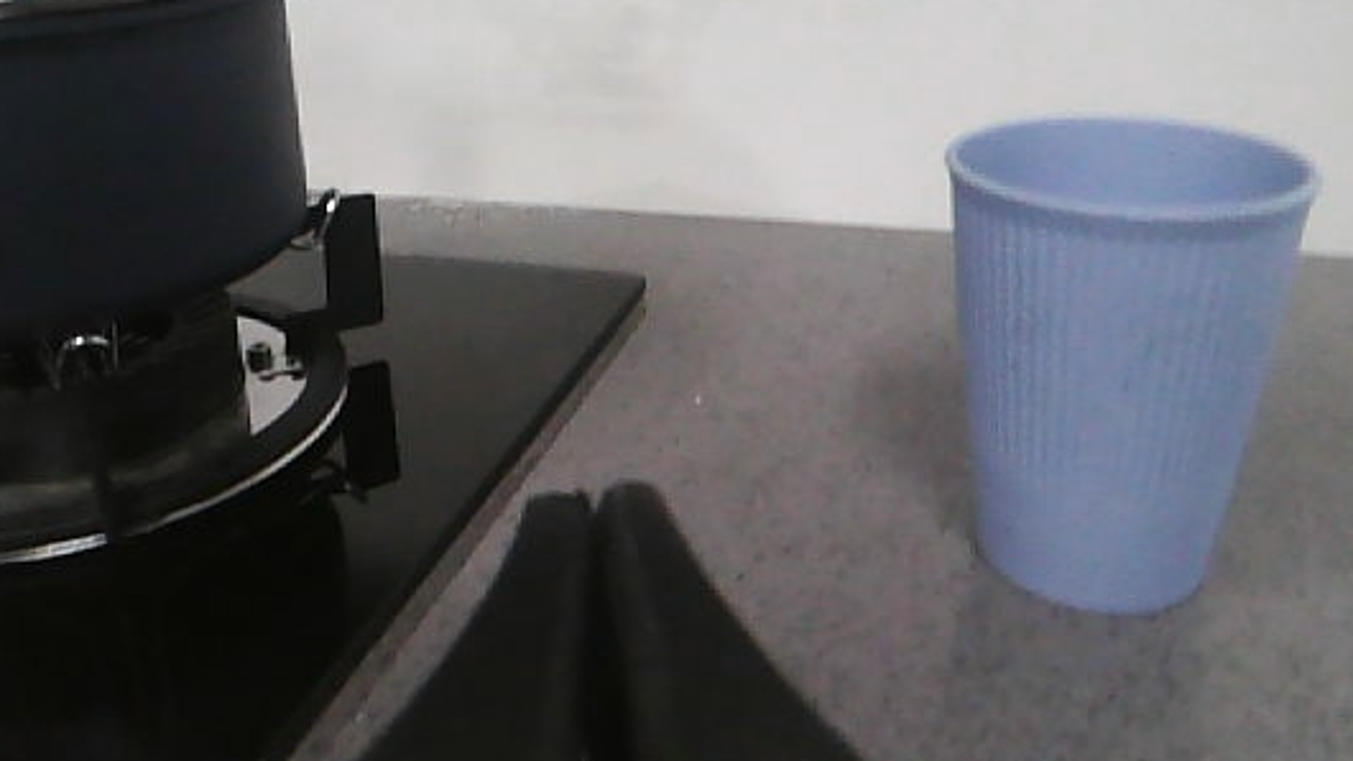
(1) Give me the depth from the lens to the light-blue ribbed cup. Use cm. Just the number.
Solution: 27
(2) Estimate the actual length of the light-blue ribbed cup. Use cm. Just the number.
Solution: 13
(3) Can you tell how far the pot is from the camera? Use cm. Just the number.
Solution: 31
